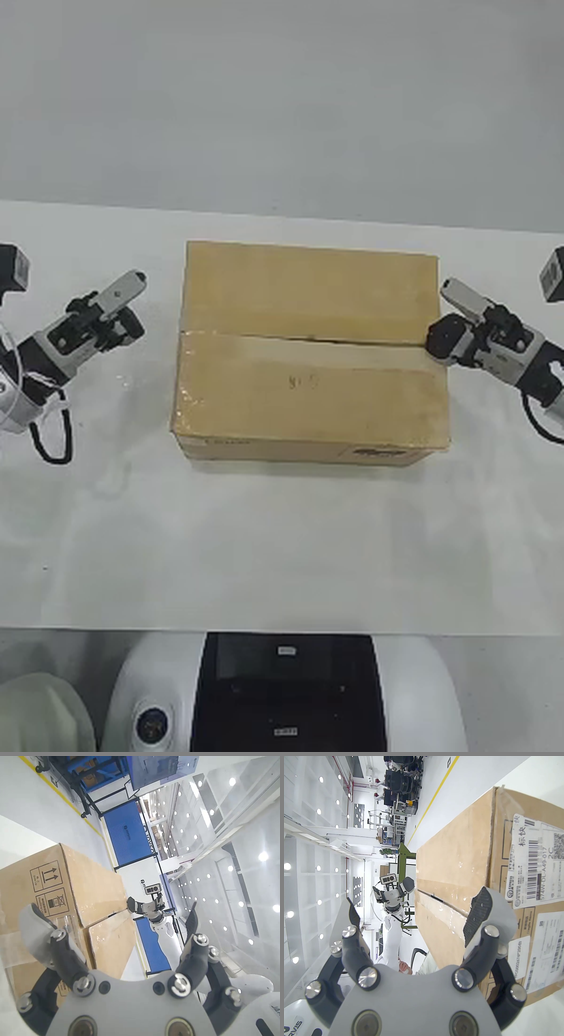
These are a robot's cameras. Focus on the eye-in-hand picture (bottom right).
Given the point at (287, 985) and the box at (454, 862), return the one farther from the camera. point at (287, 985)
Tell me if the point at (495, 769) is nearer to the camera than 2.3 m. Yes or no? Yes.
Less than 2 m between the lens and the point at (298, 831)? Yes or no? No.
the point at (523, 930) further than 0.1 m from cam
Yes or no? Yes.
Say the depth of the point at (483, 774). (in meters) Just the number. 1.12
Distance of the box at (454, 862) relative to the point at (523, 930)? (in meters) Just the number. 0.10
